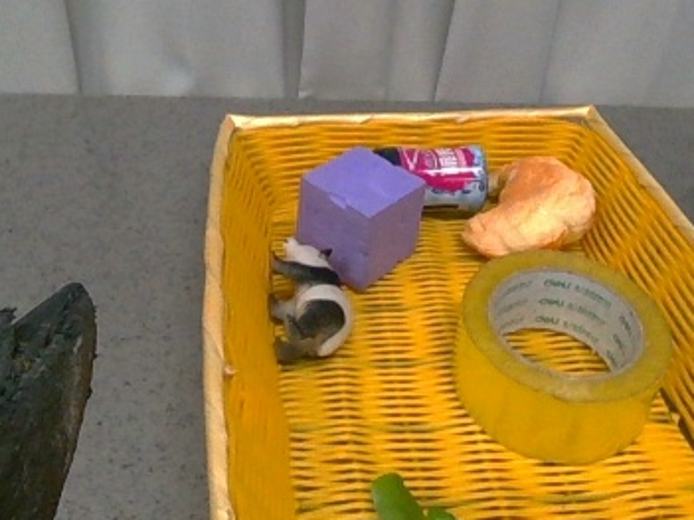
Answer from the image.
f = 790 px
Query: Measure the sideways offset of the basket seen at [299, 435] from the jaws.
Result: left: 33 mm
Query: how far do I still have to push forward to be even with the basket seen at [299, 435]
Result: 205 mm
